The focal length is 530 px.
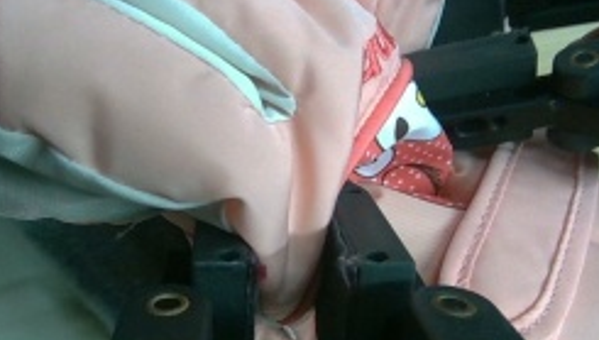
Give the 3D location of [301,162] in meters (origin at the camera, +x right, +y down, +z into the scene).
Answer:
(0.000, -0.001, 0.078)

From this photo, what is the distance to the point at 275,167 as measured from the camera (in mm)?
73

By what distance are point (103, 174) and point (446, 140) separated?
79mm

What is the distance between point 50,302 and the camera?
153 mm

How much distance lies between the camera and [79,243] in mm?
157

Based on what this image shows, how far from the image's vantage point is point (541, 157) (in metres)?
0.128

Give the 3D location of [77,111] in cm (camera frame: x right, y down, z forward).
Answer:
(-2.7, -0.7, 6.2)

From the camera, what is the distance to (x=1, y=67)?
0.195ft

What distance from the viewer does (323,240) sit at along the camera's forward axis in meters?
0.085

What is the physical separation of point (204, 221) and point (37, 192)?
25 millimetres

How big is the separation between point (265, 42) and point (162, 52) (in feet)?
0.045

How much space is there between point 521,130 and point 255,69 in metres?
0.070

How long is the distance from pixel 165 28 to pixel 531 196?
0.293 ft

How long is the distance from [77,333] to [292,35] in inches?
5.04

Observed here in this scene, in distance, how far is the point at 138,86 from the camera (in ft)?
0.206

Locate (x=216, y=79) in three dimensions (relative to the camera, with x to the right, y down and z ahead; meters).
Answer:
(-0.011, -0.011, 0.066)

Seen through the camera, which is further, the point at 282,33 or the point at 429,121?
the point at 429,121

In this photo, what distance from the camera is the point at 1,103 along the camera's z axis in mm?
60

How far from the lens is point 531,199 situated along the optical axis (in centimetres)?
12.0

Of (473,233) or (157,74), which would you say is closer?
(157,74)
